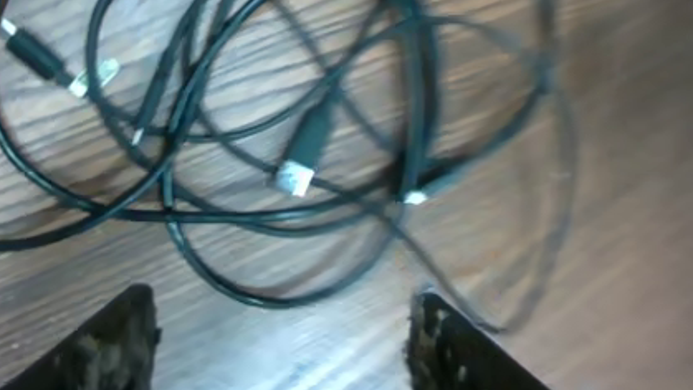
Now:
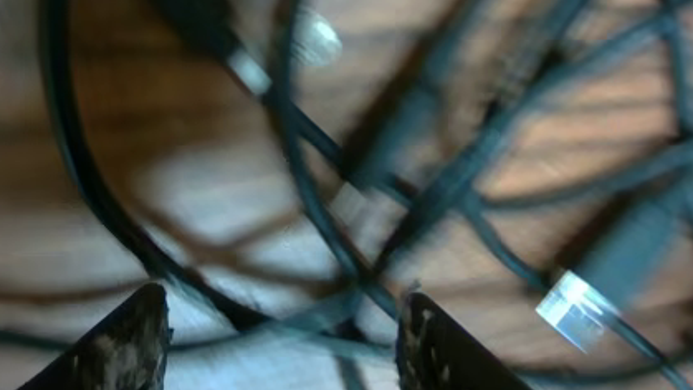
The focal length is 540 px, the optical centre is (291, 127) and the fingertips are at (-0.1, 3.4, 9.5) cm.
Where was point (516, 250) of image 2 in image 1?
[257, 156]
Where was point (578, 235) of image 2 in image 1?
[290, 141]
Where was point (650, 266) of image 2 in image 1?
[326, 145]
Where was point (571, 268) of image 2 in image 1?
[288, 158]
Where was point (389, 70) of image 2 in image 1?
[150, 74]
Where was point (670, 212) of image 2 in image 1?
[329, 114]
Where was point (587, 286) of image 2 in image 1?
[296, 163]
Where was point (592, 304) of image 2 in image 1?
[297, 172]
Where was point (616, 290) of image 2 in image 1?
[310, 161]
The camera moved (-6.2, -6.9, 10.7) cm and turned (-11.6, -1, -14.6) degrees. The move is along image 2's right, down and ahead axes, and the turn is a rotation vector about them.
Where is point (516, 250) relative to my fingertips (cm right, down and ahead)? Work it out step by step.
Match in image 1: (257, 156)
Lens distortion: small
Corrected for the turn = (257, 156) rotated by (11.6, 1, 14.6) degrees = (274, 39)
Shift in x = 274 - 516 = -242 px
Pixels from centre = 274 - 291 = -17 px
Depth = (focal length * move right - pixels from centre * move ahead) / shift = (540 * (-6.2) - (-17) * 10.7) / (-242) = (-3348 - (-181.9)) / (-242) = -3166.1 / (-242) = 13.1 cm
Right of the camera = (x - centre x) * depth / focal length = (516 - 291) * 13.1 / 540 = 5.5 cm
Down from the camera = (y - centre y) * depth / focal length = (250 - 127) * 13.1 / 540 = 3.0 cm
From the fingertips = (right, down, depth) - fingertips = (5.5, 3.0, 13.1) - (-0.1, 3.4, 9.5) = (5.6, -0.4, 3.6) cm
Between the fingers? no
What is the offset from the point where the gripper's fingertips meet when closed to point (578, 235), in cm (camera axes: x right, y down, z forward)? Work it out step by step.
Match in image 1: (290, 141)
Lens distortion: small
Corrected for the turn = (290, 141) rotated by (11.6, 1, 14.6) degrees = (310, 32)
Shift in x = 310 - 578 = -268 px
Pixels from centre = 310 - 291 = 19 px
Depth = (focal length * move right - pixels from centre * move ahead) / shift = (540 * (-6.2) - 19 * 10.7) / (-268) = (-3348 - 203.3) / (-268) = -3551.3 / (-268) = 13.3 cm
Right of the camera = (x - centre x) * depth / focal length = (578 - 291) * 13.3 / 540 = 7.1 cm
Down from the camera = (y - centre y) * depth / focal length = (235 - 127) * 13.3 / 540 = 2.7 cm
From the fingertips = (right, down, depth) - fingertips = (7.1, 2.7, 13.3) - (-0.1, 3.4, 9.5) = (7.2, -0.7, 3.8) cm
Between the fingers? no
